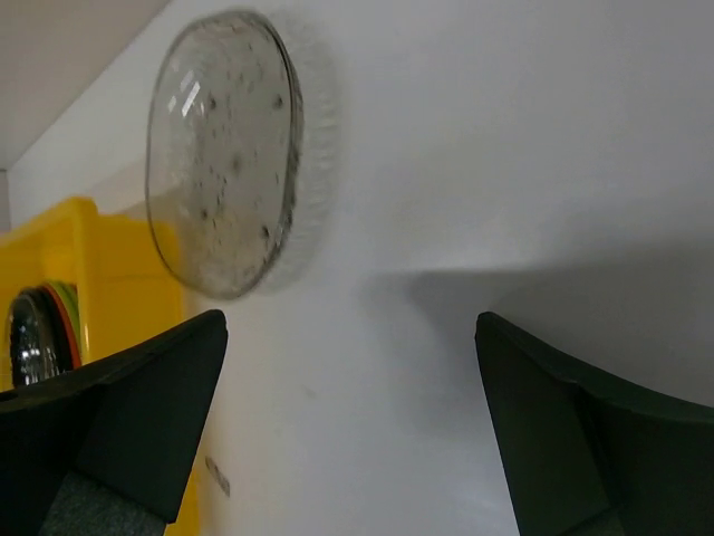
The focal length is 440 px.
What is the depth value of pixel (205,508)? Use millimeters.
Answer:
283 mm
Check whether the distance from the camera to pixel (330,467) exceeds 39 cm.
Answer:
no
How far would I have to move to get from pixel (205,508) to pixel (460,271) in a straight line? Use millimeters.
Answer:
245 mm
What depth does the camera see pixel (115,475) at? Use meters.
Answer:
0.085 m
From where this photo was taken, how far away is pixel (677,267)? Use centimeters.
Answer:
11.1 cm
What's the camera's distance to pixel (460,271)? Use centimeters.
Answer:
15.3 cm
